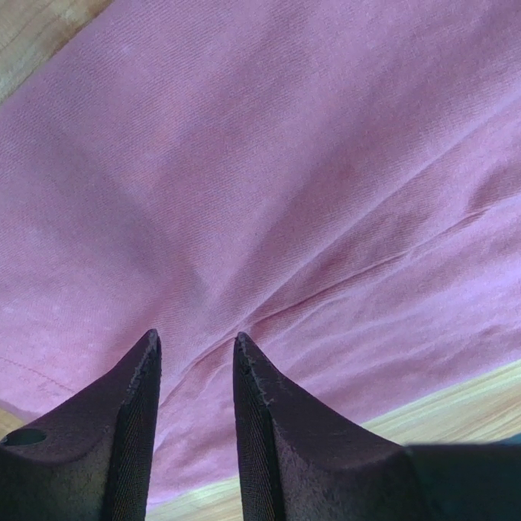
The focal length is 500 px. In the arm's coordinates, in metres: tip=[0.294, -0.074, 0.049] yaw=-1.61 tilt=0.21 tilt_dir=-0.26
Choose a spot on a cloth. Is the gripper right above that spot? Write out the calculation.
Cloth: at (360, 180)
Where the gripper would land: (192, 271)
Offset right in the picture ≈ 0.053 m
Offset up in the picture ≈ 0.036 m
Picture right, in the arm's axes = (cos(yaw), sin(yaw)) = (cos(-1.61), sin(-1.61)) = (-0.039, -0.999)
Picture up, in the arm's axes = (-sin(yaw), cos(yaw)) = (0.999, -0.039)
Move = offset right × picture right + offset up × picture up = 0.053 × (-0.039, -0.999) + 0.036 × (0.999, -0.039) = (0.034, -0.054) m
Goal = tip + move = (0.294, -0.074) + (0.034, -0.054) = (0.328, -0.128) m
Length of the move = √(0.034² + (-0.054)²) = 0.064 m
Lined up (within 0.02 m)? 0.064 ≥ 0.02, so no
